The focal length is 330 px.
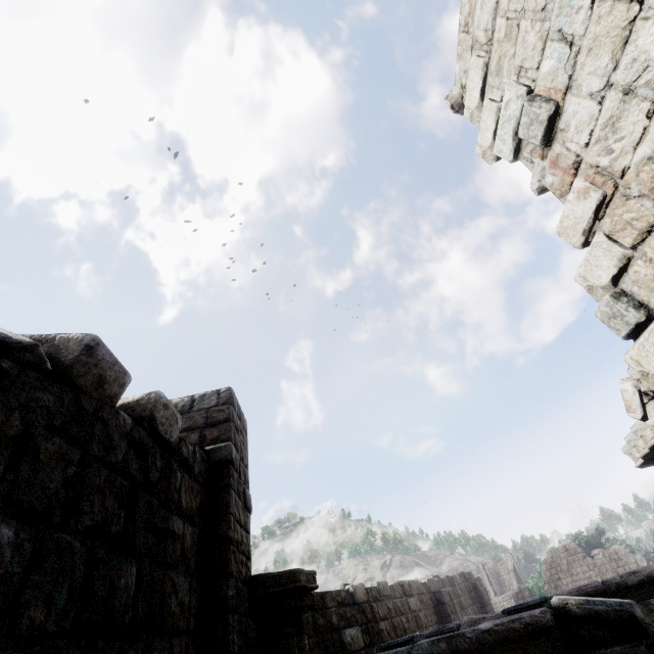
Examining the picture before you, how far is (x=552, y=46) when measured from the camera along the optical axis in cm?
289

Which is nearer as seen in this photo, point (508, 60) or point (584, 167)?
point (584, 167)

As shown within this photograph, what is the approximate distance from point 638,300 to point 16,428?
4.54 meters

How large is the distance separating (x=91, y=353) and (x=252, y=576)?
4.15m

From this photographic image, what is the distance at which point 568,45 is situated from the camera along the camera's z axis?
275 centimetres

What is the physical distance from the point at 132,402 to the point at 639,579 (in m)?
5.55

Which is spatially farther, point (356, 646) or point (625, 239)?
point (356, 646)

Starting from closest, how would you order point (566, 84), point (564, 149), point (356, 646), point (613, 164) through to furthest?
point (613, 164) < point (566, 84) < point (564, 149) < point (356, 646)

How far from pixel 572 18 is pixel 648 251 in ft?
6.51

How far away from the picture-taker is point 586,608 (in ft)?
7.90

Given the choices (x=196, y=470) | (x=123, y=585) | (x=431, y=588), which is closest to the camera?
(x=123, y=585)

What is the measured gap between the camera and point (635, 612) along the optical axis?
224 centimetres

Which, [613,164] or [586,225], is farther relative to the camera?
[586,225]

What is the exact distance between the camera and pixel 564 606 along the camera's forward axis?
2469 mm

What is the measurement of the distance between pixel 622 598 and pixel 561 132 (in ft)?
15.6

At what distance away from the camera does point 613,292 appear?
2932mm

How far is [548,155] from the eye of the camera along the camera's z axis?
3291 millimetres

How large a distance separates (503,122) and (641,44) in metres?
1.47

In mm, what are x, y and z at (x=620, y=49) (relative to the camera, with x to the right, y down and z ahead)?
(2137, -2018, 2379)

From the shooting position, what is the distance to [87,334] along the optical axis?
2.40 m

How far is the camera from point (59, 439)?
2.03 metres

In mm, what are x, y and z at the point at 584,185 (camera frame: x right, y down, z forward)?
(2324, -1280, 2957)

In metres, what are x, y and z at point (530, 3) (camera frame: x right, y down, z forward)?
(1.85, -2.94, 2.97)
